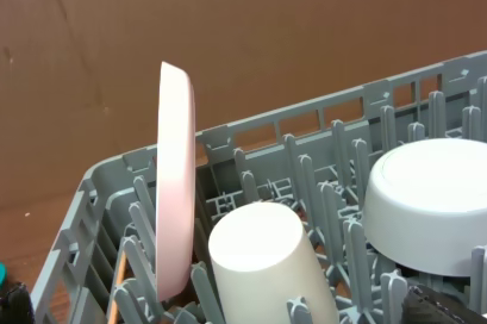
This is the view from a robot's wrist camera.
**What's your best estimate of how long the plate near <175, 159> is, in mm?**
148 mm

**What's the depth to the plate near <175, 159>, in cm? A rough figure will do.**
23 cm

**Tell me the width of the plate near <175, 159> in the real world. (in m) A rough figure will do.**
0.02 m

